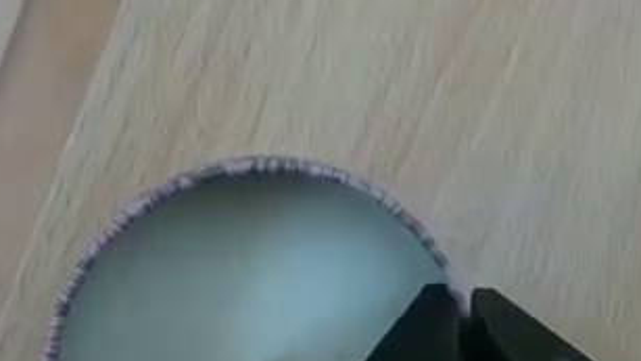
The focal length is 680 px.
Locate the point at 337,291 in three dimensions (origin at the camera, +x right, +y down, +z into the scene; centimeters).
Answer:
(0.3, 1.9, 11.8)

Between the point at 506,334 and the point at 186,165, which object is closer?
the point at 506,334

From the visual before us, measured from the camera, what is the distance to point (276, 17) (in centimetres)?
13.5

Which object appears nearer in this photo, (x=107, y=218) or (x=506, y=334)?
(x=506, y=334)

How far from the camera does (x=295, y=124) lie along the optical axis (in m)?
0.133

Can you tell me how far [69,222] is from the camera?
128mm

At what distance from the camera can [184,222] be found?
4.62 inches

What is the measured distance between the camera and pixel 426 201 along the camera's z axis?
5.24 inches

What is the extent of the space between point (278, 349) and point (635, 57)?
9.6 centimetres

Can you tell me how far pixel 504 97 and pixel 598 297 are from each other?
0.046 metres

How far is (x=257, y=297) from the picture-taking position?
11.9cm

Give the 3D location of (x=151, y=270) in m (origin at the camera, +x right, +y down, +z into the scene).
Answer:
(-0.028, 0.015, 0.117)

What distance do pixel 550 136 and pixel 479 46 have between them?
0.078 feet

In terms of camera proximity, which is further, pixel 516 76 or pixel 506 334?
pixel 516 76

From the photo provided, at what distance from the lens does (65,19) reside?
0.920 feet

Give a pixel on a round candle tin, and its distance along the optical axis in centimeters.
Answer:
(234,307), 11.9 centimeters

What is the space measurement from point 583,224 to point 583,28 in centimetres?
4.2

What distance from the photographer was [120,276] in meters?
0.117
